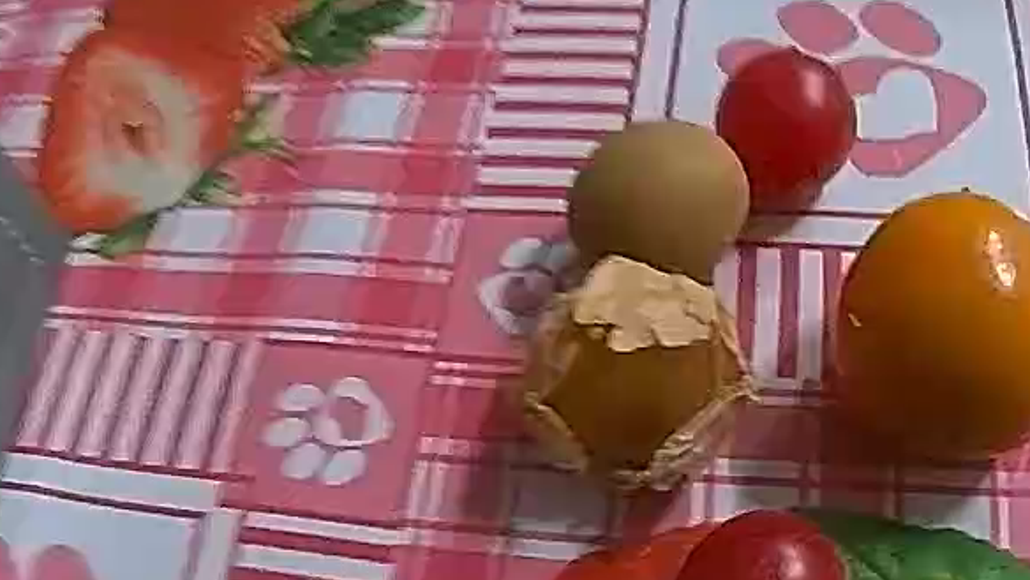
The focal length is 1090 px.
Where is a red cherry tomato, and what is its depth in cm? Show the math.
Position in the image: (783, 104)
Edge pixels: (757, 57), (821, 185)
Size in pixels = √((821 − 757)² + (185 − 57)²) = 143 px
Real size ≈ 2.2 cm
Depth = focal length × real size / size in pixels = 1090 × 2.2 / 143 = 16.8 cm
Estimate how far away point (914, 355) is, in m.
0.14
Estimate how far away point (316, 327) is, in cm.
17.0
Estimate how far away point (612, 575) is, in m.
0.15
